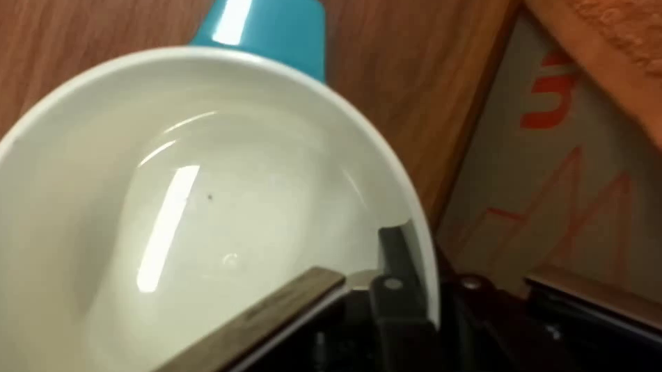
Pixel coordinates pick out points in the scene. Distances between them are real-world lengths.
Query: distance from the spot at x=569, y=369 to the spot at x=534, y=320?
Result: 0.016m
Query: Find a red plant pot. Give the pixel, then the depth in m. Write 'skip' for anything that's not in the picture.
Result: skip
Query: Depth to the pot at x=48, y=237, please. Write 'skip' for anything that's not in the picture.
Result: 0.165m
